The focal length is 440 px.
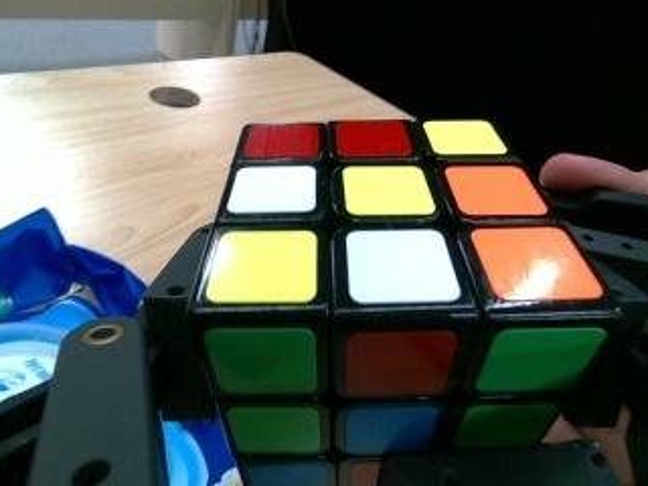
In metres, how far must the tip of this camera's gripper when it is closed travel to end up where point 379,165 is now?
0.030

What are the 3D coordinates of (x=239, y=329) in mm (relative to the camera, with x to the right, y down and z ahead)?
(-12, 12, 63)

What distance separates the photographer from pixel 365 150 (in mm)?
90

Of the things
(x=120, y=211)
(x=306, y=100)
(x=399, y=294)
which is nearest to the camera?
(x=399, y=294)

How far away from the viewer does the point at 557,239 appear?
7.2cm

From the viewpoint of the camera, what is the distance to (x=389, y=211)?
77 mm

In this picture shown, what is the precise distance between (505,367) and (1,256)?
0.226 metres

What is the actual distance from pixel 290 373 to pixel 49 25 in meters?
1.947

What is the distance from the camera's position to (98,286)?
214 millimetres

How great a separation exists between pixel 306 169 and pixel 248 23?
6.552ft

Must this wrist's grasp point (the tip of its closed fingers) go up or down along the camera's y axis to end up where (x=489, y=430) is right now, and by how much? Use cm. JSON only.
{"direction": "down", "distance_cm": 3.2}

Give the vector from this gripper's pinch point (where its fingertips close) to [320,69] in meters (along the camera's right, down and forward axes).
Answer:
(-0.014, -0.240, 0.492)

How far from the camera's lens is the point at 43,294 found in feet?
0.695

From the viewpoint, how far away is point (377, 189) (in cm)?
8.2

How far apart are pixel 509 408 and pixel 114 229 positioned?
26.9cm

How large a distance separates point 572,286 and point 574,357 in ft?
0.036

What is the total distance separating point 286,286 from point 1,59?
6.042 ft

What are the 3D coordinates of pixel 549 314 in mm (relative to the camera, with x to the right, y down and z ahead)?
(31, 10, 61)

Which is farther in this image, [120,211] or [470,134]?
[120,211]

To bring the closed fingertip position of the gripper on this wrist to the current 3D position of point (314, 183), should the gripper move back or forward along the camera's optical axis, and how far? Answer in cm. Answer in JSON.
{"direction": "back", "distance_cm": 2.8}

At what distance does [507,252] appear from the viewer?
0.070 m

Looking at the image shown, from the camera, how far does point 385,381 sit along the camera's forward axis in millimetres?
71

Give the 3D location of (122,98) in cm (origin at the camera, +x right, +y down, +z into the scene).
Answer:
(-19.1, -13.8, 41.7)

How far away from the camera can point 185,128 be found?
0.400 metres

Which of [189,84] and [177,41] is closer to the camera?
[189,84]

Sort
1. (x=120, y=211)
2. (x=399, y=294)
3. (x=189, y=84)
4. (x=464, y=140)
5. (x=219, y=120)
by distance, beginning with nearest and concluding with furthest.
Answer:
1. (x=399, y=294)
2. (x=464, y=140)
3. (x=120, y=211)
4. (x=219, y=120)
5. (x=189, y=84)

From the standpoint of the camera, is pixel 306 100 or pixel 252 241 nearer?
pixel 252 241
